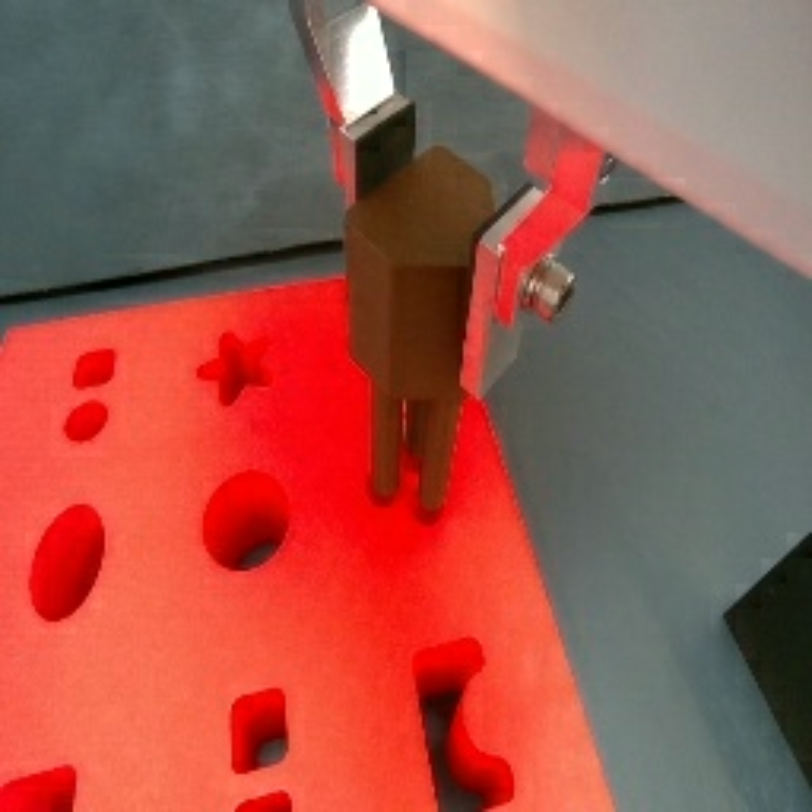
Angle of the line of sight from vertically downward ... 40°
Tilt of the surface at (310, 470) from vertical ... 90°
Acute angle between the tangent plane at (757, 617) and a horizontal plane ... 90°
